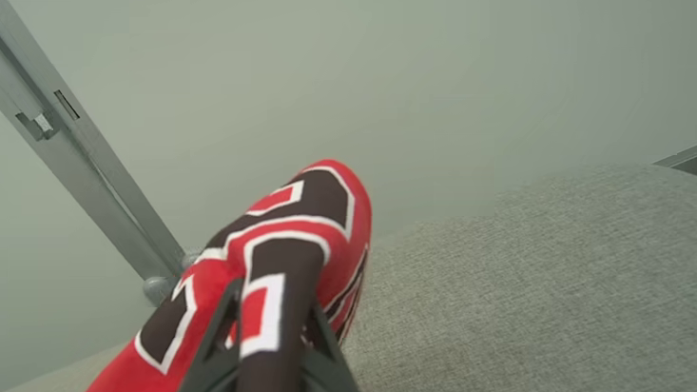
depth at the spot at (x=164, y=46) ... 48.3 cm
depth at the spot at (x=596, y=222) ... 27.9 cm
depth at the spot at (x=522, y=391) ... 20.5 cm
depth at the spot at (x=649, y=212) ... 27.8 cm
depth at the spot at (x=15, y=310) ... 57.0 cm
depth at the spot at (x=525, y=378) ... 21.0 cm
